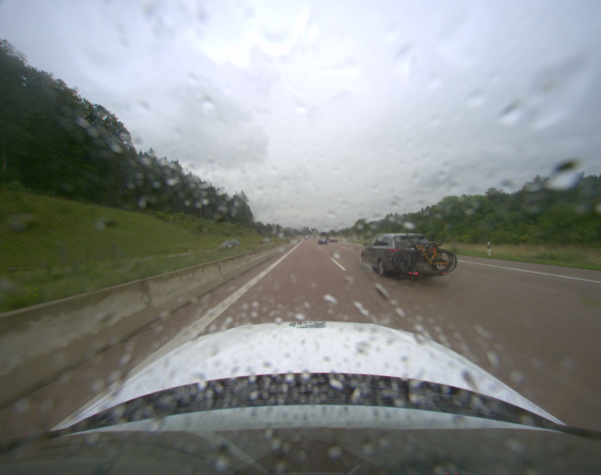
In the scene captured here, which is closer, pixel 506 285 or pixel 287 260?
pixel 506 285

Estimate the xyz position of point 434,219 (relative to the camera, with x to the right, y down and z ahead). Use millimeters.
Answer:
(28320, -3520, 49204)

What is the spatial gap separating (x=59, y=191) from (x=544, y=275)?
3174 inches

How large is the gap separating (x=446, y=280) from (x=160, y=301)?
20.9ft

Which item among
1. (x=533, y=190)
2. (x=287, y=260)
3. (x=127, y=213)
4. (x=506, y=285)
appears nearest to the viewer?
(x=506, y=285)

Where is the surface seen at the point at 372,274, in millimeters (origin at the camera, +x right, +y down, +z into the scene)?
(2751, 1533, 9159)

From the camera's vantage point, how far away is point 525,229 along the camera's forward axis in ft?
95.1

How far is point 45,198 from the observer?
41276 millimetres

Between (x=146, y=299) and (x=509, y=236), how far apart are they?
1511 inches

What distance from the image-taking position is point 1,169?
37853 mm

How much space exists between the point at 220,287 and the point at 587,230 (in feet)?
103

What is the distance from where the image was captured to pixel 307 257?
17.8 metres

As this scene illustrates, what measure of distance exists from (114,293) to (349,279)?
646 cm

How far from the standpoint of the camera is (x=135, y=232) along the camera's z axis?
4387cm

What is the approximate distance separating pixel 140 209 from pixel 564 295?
289 feet

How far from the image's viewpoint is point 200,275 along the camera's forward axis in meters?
6.39

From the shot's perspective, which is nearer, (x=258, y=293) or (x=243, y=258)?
(x=258, y=293)

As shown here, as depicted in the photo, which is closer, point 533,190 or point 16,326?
point 16,326

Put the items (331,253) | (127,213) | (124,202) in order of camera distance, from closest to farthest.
1. (331,253)
2. (127,213)
3. (124,202)

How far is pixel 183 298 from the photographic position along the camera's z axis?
530 cm

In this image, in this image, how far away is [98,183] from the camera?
178ft

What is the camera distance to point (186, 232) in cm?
6350

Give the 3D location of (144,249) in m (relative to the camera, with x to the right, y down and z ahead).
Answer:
(-26.28, 2.22, 36.79)
